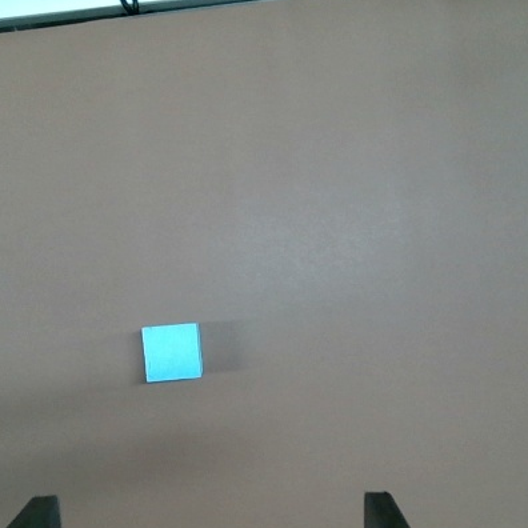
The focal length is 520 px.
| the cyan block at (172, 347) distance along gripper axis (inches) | 15.3 |
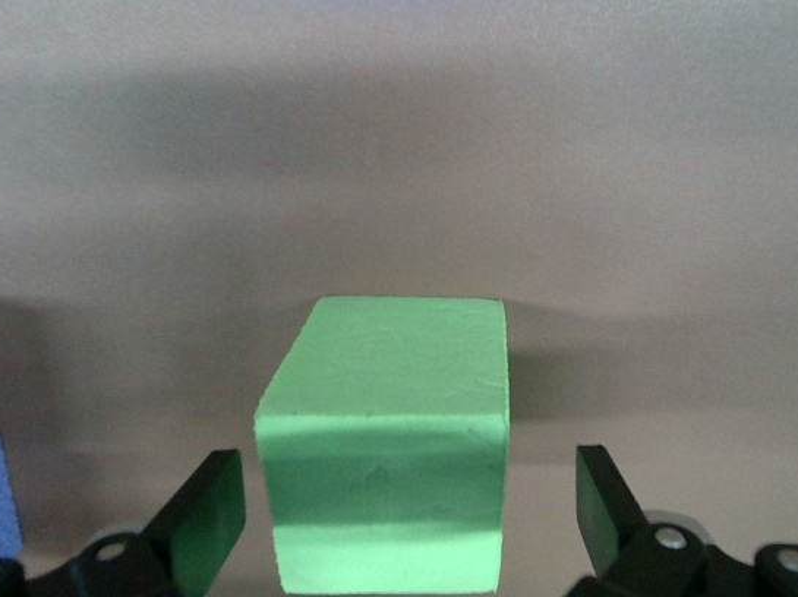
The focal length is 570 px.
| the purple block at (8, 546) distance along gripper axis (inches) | 2.1 |
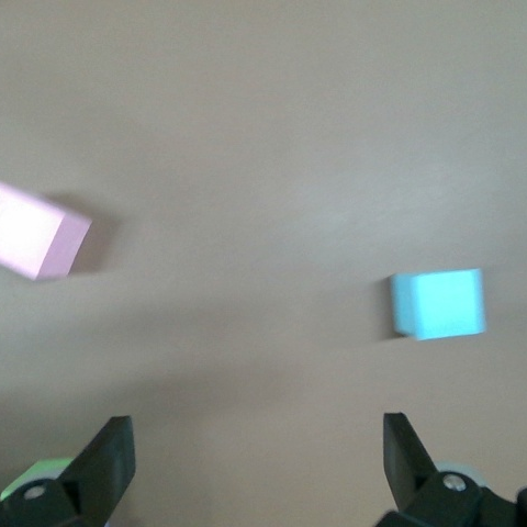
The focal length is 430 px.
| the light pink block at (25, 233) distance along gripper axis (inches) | 8.2 |
